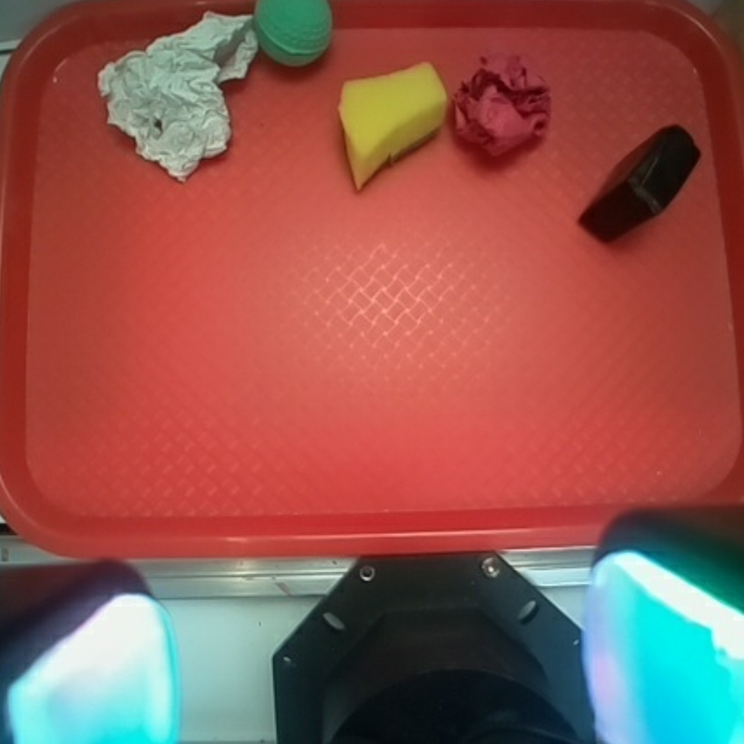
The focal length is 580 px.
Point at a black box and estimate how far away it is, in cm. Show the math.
Position in the image: (642, 183)
Endpoints: (592, 236), (691, 138)
Size in the image = √((691 − 592)² + (236 − 138)²) = 139 px
Physical size ≈ 6.5 cm
Depth = focal length × physical size / size in the image = 580 × 6.5 / 139 = 27.1 cm
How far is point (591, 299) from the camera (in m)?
0.30
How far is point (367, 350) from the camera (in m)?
0.30
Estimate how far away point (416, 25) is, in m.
0.31
